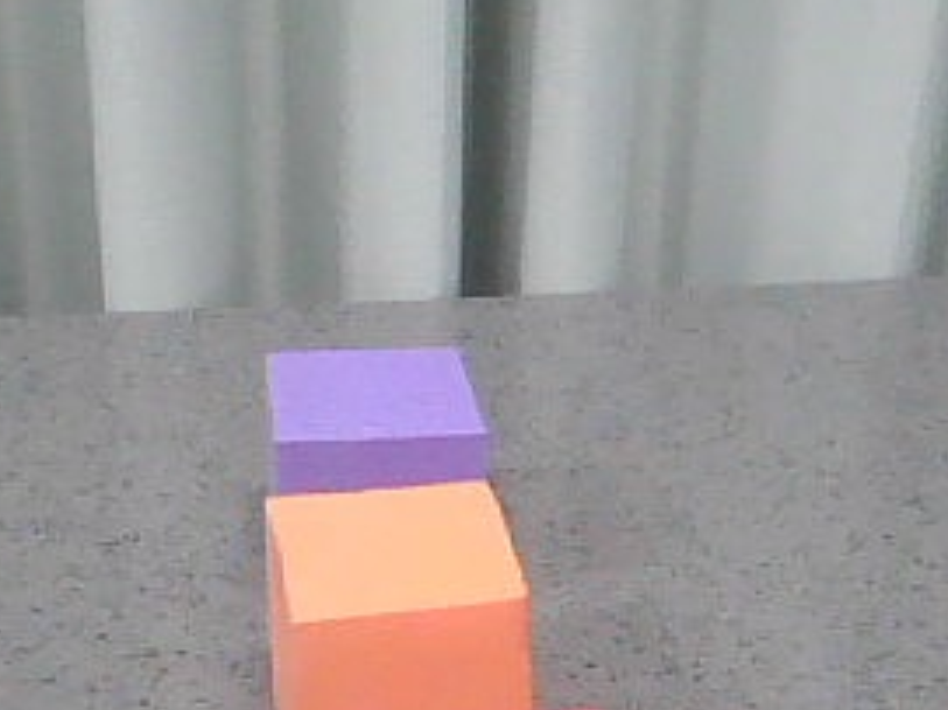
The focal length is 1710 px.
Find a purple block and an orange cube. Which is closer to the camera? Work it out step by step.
Purple block: at (362, 414), depth ≈ 49.6 cm
Orange cube: at (400, 589), depth ≈ 41.2 cm
Comparison: 41.2 < 49.6
Answer: orange cube
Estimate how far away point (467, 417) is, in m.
0.497
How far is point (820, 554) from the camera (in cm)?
55.5
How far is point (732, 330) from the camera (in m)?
0.709
